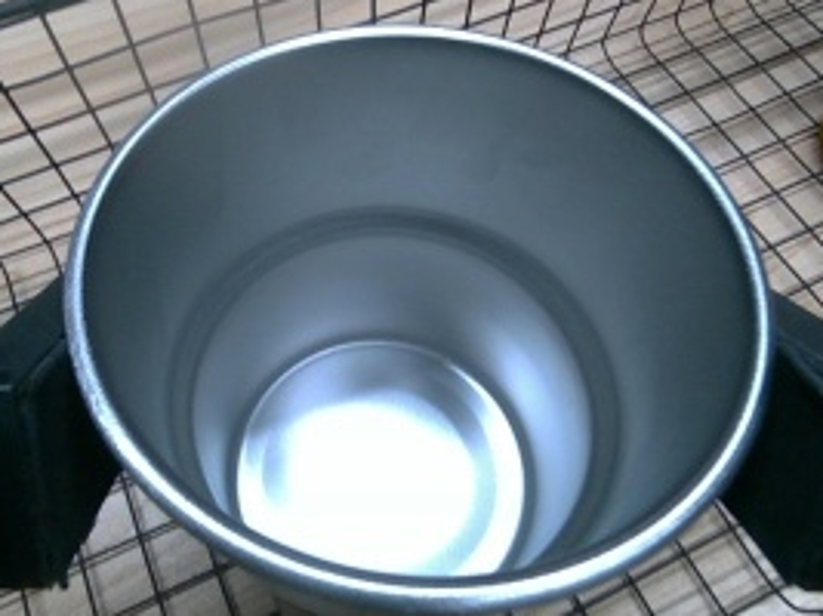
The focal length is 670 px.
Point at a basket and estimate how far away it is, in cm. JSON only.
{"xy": [695, 1], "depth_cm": 21.4}
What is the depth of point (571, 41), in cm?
20.2
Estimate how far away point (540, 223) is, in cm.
9.7
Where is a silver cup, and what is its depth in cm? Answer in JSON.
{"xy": [417, 315], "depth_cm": 13.1}
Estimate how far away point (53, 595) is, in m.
0.139
